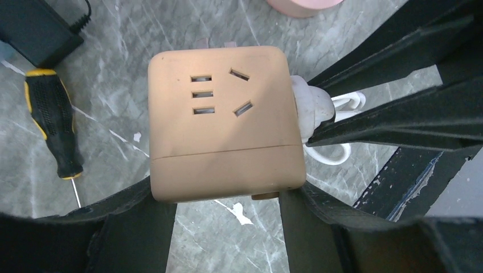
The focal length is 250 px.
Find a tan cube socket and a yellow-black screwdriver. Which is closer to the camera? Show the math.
Tan cube socket: pixel (221, 119), depth ≈ 8.8 cm
Yellow-black screwdriver: pixel (54, 125), depth ≈ 17.7 cm
Comparison: 8.8 < 17.7
Closer: tan cube socket
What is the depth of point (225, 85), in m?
0.092
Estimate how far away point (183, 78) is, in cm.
9.1
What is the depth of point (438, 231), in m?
0.033
